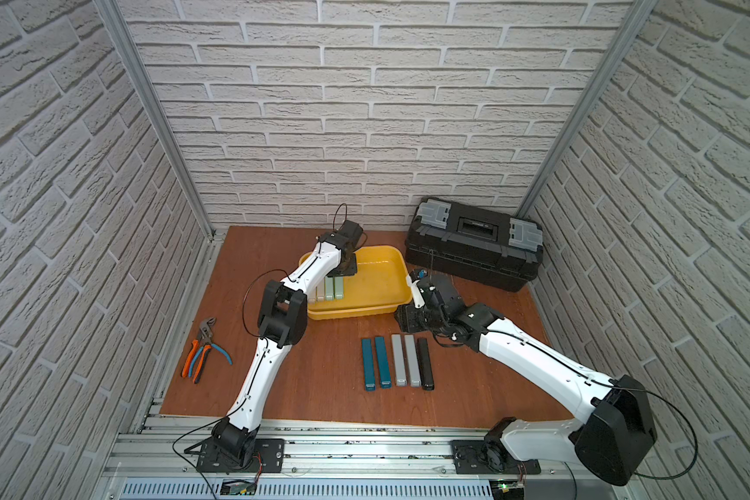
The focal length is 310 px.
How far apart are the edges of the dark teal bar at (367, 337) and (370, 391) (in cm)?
14.7
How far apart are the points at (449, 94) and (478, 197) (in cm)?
41.0
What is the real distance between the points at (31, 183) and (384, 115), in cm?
81.1
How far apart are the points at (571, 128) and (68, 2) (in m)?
1.240
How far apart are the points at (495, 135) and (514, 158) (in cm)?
12.1
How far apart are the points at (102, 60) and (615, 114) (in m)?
1.230
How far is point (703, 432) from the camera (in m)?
0.592
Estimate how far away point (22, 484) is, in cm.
54.4
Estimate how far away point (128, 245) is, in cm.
79.8
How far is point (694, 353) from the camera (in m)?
0.604
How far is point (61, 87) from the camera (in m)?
0.599
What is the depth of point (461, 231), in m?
0.992
